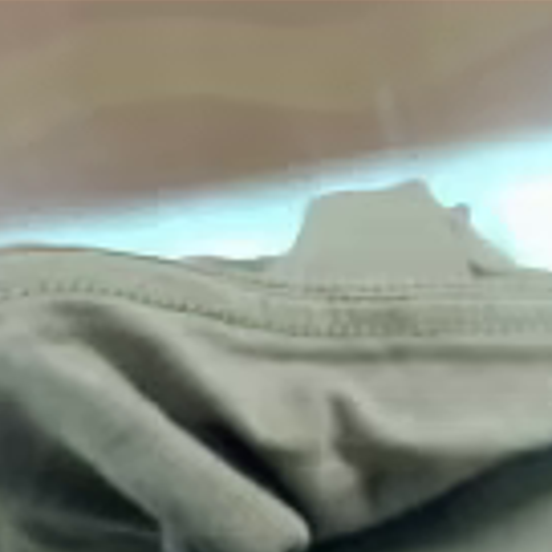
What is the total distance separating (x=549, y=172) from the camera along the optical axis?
0.434 m

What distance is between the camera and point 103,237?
47.9 centimetres

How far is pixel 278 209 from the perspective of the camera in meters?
0.461

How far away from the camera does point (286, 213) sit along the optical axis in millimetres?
461

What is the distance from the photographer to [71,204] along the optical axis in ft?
1.563
